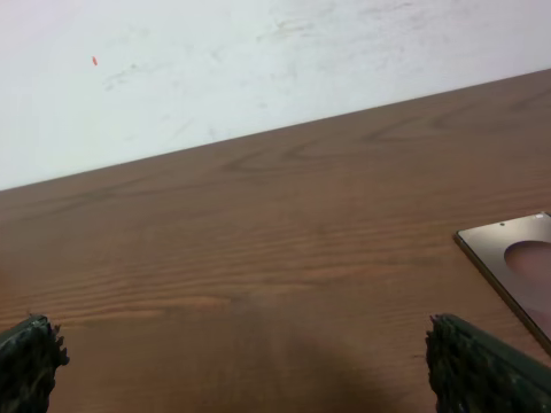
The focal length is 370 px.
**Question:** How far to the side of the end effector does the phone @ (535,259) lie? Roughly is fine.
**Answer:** Right: 23 cm.

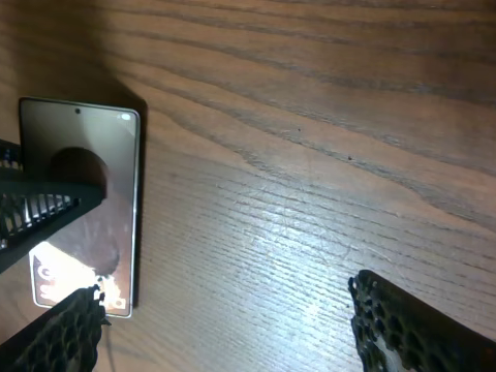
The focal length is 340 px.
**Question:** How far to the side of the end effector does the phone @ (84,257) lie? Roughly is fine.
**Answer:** Left: 10 cm.

